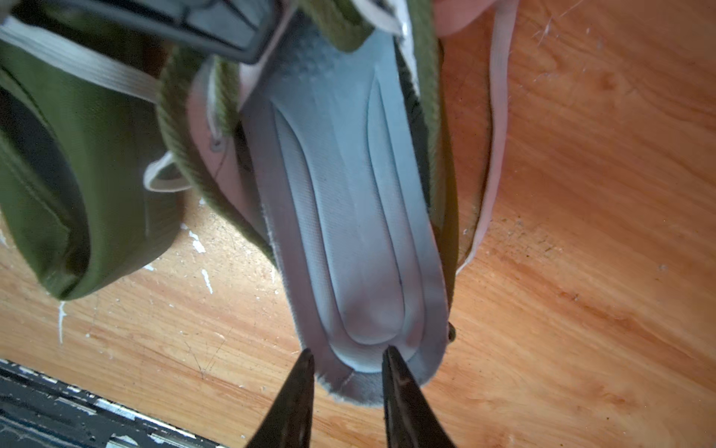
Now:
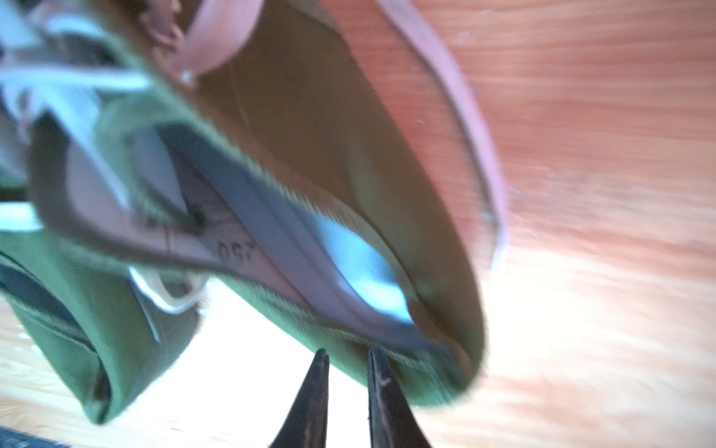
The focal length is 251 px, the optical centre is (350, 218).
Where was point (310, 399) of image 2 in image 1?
on the gripper
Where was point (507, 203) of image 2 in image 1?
[485, 230]
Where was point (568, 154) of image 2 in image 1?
[530, 209]
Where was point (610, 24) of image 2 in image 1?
[583, 136]
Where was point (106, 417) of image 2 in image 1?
[71, 293]
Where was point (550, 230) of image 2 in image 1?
[500, 256]
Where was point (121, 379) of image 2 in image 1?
[103, 260]
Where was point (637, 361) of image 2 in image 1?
[515, 362]
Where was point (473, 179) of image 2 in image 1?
[467, 200]
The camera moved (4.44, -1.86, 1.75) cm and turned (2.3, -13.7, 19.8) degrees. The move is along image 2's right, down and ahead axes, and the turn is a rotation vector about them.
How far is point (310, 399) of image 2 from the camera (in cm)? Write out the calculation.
Match in image 1: it moves with the camera, so can't triangulate
Estimated depth ~ 7.0 cm
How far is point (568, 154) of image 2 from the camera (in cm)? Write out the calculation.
Match in image 1: (530, 209)
Lens distortion: small
With the camera's turn undone = (530, 209) rotated by (-2.3, 13.7, -19.8) degrees = (622, 132)
Parallax in x = 622 - 568 = 54 px
Pixels from centre = 622 - 350 = 272 px
Depth = (focal length * move right - pixels from centre * move ahead) / parallax = (251 * 4.44 - 272 * 1.75) / 54 = (1114.44 - 476) / 54 = 638.44 / 54 = 11.8 cm
